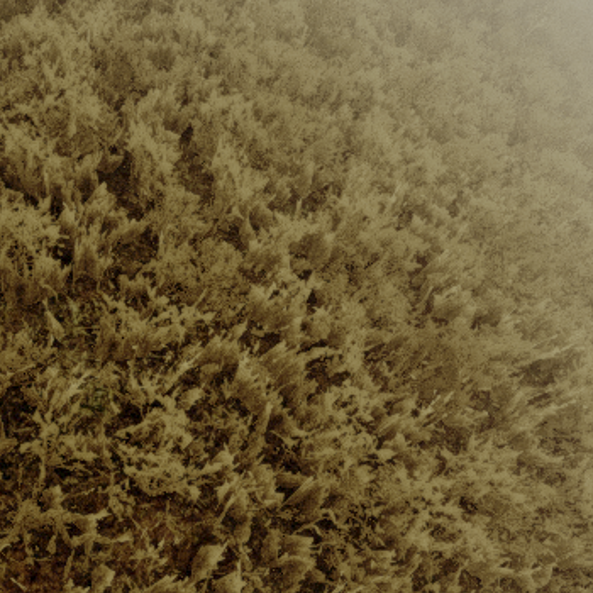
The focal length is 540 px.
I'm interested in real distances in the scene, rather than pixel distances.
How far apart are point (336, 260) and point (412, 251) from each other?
2.11ft

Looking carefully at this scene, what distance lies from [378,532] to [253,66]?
4.35 meters

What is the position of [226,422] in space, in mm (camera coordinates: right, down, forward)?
(-482, 837, 3543)

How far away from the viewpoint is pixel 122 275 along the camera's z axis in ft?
12.3

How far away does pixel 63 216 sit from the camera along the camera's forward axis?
3.61m

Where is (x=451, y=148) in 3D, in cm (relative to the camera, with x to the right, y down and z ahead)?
(169, -166, 636)

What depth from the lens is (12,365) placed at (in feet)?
9.22

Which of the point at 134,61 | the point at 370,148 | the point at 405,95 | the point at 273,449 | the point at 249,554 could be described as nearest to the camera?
the point at 249,554

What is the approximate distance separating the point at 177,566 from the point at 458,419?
242 cm

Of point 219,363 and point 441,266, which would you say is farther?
point 441,266

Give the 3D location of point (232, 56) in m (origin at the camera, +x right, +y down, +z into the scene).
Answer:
(-0.67, -2.42, 5.48)

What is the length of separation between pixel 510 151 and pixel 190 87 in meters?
4.13

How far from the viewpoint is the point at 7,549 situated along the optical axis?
8.36ft

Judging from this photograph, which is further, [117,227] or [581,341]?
[581,341]

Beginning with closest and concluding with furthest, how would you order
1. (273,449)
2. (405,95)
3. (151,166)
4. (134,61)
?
1. (273,449)
2. (151,166)
3. (134,61)
4. (405,95)

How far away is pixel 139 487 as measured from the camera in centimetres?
302

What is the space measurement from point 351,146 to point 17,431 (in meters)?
4.32

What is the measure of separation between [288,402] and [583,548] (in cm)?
216

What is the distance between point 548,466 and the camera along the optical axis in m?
4.60

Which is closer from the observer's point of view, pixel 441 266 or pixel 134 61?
pixel 134 61

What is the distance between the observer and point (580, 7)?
1400 centimetres

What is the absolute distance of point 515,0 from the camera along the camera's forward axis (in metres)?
11.8

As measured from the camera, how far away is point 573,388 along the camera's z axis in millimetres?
4333
